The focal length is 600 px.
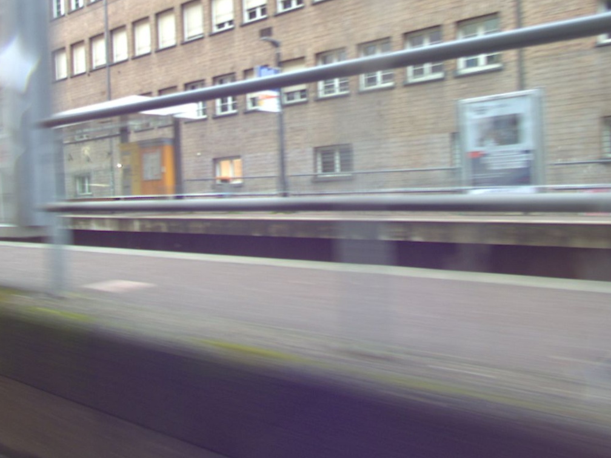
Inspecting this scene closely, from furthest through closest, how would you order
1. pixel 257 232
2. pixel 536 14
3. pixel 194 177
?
pixel 257 232, pixel 194 177, pixel 536 14

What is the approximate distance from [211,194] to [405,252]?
9.41 metres

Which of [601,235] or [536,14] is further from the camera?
[601,235]

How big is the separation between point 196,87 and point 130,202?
553 mm

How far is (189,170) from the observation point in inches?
89.5

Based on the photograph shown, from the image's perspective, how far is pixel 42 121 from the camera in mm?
2922

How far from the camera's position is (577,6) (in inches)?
60.9

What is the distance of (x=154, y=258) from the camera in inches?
192

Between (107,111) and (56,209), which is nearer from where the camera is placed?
(107,111)

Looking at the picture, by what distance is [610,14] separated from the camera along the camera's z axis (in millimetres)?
1494

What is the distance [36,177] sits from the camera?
3024 millimetres

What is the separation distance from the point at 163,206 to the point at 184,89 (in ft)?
1.63

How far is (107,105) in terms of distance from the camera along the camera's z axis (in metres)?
2.64

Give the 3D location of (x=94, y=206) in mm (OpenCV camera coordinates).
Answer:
(-979, -100, 2715)

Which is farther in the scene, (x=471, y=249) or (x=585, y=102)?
(x=585, y=102)

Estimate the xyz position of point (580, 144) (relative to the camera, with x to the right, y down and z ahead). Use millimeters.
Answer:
(7257, -2222, 16923)

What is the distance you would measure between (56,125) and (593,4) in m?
2.35

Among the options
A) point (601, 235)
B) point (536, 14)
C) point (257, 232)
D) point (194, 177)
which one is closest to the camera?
point (536, 14)

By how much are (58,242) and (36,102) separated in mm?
724

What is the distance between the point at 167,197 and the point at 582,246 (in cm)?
792

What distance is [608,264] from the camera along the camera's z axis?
9.42 m

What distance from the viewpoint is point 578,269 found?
9681 millimetres

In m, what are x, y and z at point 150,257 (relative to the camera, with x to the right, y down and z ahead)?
(-1.29, 0.23, 4.92)
